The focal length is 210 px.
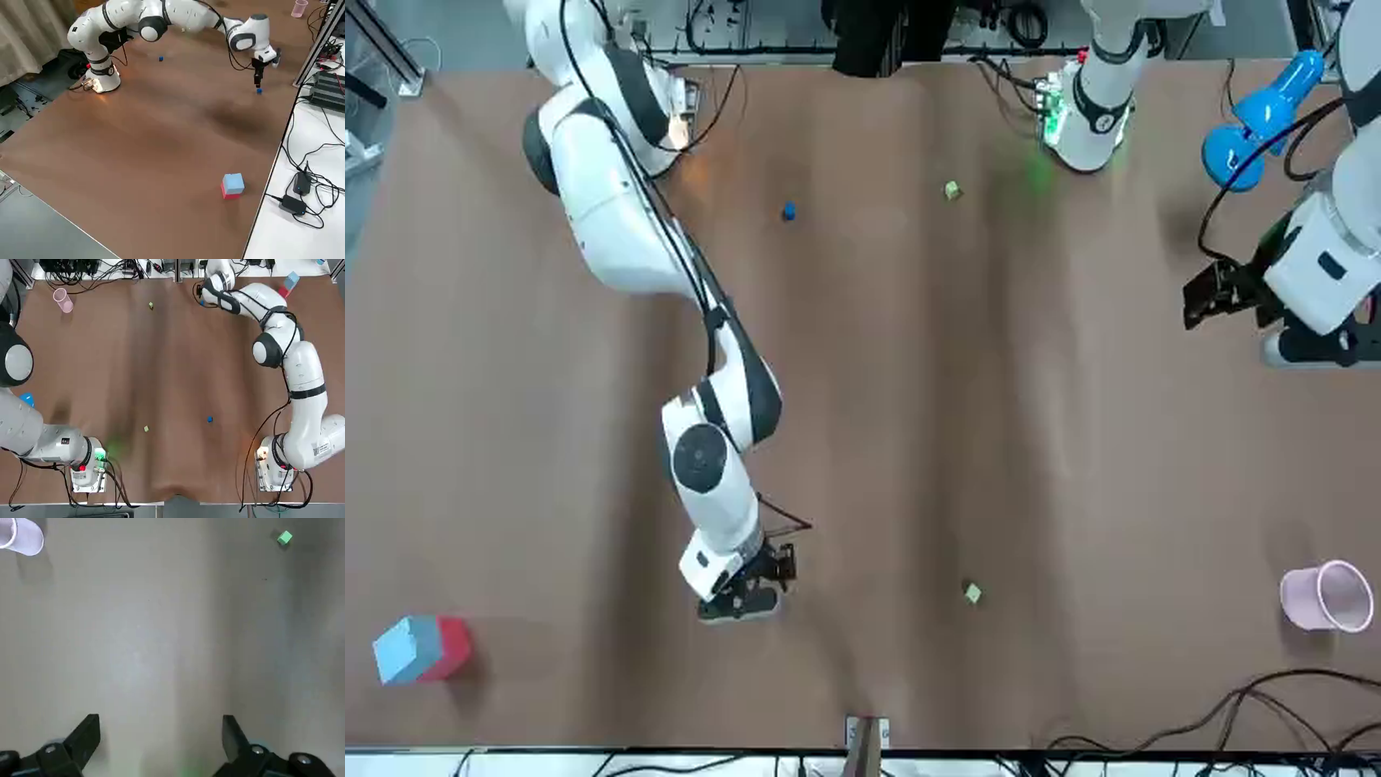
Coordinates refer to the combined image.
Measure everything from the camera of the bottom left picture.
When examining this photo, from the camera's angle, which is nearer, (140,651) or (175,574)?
(175,574)

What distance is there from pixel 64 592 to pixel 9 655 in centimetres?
25.6

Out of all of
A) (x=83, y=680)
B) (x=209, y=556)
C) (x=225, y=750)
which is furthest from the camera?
(x=83, y=680)

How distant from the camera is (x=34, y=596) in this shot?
0.558 m

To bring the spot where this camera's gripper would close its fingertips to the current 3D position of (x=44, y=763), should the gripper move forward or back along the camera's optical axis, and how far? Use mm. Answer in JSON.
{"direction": "back", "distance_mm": 69}

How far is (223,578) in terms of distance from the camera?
52.8 centimetres

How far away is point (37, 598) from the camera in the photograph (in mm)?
559

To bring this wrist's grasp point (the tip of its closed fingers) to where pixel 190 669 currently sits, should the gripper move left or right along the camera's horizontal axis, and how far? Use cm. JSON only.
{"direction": "right", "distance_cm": 5.5}

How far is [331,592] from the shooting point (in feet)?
1.727

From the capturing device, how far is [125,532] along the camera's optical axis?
512 millimetres

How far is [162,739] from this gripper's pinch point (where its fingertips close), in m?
0.541

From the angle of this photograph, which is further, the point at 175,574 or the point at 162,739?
the point at 162,739

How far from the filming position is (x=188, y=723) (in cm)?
63.0

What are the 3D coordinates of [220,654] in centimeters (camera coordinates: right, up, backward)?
(12.9, -1.0, -57.6)

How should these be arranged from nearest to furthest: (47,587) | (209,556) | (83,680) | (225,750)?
(225,750) < (209,556) < (47,587) < (83,680)

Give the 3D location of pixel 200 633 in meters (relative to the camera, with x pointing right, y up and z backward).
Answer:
(0.072, 0.045, -0.564)

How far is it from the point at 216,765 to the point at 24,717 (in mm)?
627

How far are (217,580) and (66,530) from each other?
397 mm

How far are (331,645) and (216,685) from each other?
328 mm

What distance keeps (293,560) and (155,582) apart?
1.137 ft

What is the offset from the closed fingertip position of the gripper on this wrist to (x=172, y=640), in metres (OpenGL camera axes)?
(0.006, 0.077, -0.416)

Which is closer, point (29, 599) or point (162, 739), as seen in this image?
point (29, 599)

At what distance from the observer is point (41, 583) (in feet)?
1.801

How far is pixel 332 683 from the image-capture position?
585 millimetres

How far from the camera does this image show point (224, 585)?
53.2 cm

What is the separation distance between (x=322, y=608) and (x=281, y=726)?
0.351 m

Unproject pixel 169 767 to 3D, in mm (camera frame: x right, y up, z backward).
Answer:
(-11, -377, -672)
